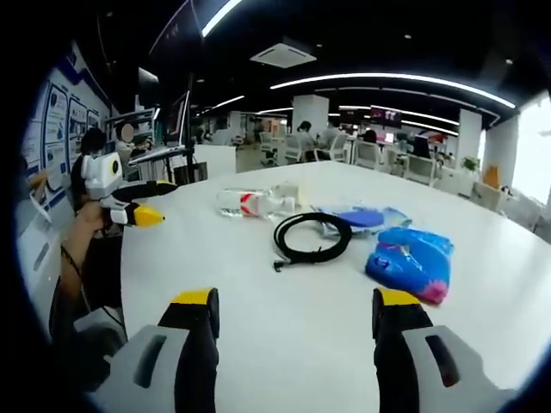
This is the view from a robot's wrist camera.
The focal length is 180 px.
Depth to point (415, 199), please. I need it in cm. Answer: Around 59.2 centimetres.
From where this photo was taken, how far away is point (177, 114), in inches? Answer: Roughly 25.7 inches.
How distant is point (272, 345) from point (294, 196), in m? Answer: About 0.335 metres, straight-line.
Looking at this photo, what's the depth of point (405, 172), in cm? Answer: Somewhere near 225.4 centimetres.
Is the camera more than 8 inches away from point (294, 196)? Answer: Yes.
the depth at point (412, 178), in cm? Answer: Close to 216.2 centimetres.
